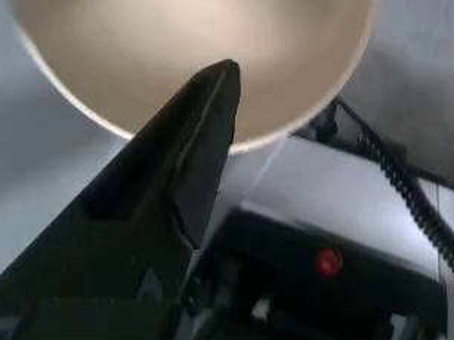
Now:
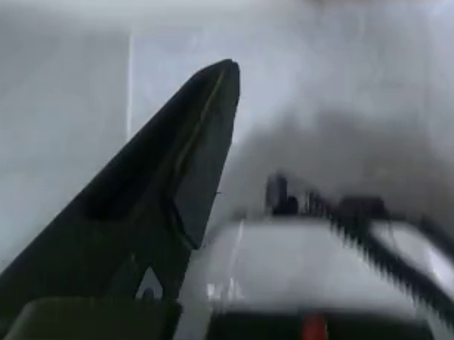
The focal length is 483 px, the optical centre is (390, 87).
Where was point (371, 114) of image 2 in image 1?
[420, 66]
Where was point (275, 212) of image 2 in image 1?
[318, 137]
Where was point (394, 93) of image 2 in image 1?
[449, 53]
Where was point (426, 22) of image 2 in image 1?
out of view
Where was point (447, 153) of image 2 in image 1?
out of view
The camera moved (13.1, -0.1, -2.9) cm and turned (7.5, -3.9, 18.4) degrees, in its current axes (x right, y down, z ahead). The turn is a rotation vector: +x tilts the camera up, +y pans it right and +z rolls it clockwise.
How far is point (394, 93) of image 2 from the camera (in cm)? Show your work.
Same point in image 1: (449, 53)
Lens distortion: small
Corrected for the turn = (449, 53) rotated by (-7.5, 3.9, -18.4) degrees = (478, 93)
Parallax in x = 478 - 394 = 84 px
Pixels from centre = 478 - 390 = 88 px
Depth = (focal length * move right - pixels from centre * move ahead) / parallax = (483 * 13.1 - 88 * (-2.9)) / 84 = (6327.3 - (-255.2)) / 84 = 6582.5 / 84 = 78.4 cm
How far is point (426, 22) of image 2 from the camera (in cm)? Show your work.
Same point in image 1: out of view, so can't triangulate
Estimated depth ≈ 78.9 cm
